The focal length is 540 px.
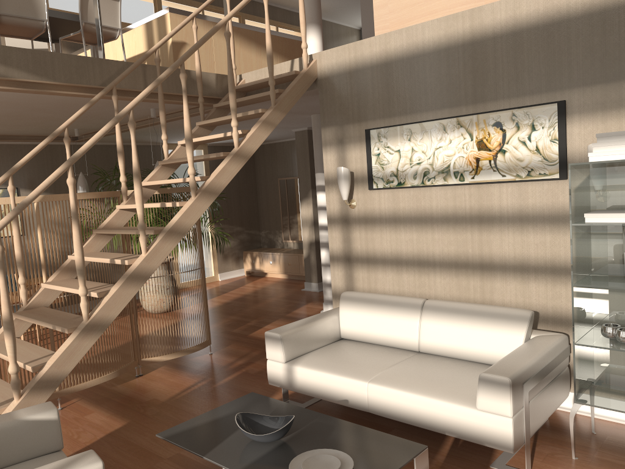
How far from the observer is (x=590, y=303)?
3.10 metres

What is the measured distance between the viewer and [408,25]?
4.25m

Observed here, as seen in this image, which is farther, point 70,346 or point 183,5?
point 183,5

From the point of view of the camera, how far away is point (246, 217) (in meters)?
10.1

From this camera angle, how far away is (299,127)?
7704 mm

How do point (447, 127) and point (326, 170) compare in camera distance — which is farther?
point (326, 170)

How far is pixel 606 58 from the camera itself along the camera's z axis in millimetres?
3187

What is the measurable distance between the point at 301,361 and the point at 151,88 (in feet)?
6.76

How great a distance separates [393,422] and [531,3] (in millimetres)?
2829

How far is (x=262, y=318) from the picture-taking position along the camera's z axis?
6604 mm

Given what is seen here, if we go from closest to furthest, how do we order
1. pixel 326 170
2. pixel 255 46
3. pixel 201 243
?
pixel 326 170 → pixel 201 243 → pixel 255 46

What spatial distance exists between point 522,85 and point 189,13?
4.12 metres

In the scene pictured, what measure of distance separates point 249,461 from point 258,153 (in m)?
8.01

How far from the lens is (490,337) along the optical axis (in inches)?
132

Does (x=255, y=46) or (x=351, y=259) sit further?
(x=255, y=46)

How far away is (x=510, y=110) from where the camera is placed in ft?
11.8

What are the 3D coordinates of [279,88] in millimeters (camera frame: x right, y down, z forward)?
(-306, -1344, 4977)

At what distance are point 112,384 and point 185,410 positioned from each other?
1.03 meters

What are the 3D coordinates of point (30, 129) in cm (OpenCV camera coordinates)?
(-343, -128, 659)

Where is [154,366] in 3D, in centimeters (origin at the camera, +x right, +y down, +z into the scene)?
(-148, 123, 505)

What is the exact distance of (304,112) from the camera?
20.1 ft

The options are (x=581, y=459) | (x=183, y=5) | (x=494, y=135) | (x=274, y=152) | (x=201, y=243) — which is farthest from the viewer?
(x=274, y=152)

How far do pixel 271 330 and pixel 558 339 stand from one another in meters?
1.85
